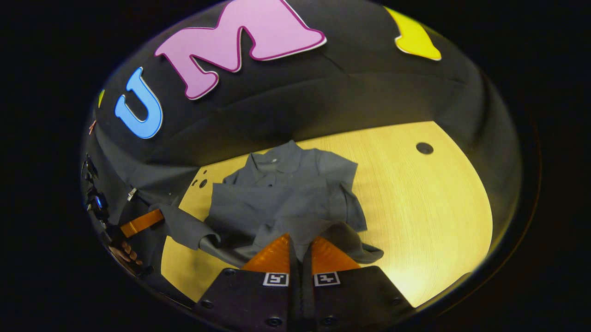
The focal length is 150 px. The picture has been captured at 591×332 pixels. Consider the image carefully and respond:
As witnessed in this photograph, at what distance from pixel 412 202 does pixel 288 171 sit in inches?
13.27

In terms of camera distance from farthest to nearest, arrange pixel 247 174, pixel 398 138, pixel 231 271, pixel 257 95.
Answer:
pixel 247 174 > pixel 398 138 > pixel 257 95 > pixel 231 271

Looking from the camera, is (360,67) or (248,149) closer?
(360,67)

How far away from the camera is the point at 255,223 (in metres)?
0.32

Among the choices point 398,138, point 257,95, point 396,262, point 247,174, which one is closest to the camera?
point 396,262

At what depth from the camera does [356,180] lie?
13.09 inches

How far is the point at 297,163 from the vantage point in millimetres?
437

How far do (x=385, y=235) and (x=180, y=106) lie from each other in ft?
1.96

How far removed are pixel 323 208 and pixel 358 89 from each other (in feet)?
1.04

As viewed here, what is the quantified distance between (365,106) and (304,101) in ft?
0.54

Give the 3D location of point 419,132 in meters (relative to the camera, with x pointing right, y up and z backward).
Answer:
(0.400, 0.139, -0.345)

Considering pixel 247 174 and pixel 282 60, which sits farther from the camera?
pixel 247 174

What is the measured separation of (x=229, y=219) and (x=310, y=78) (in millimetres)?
427

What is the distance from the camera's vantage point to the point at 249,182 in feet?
1.50

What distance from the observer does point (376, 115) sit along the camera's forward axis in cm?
36.5

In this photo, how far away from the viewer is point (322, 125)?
0.42 m

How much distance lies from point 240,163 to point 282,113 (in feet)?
1.03

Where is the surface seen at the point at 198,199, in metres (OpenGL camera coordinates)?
(-0.405, -0.140, -0.507)

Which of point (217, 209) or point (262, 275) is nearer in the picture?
point (262, 275)

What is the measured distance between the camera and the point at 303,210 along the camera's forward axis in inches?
11.88

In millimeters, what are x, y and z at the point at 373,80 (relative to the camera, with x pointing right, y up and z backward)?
(177, 233, -249)

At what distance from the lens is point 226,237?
293 millimetres

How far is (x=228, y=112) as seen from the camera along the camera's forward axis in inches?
13.42
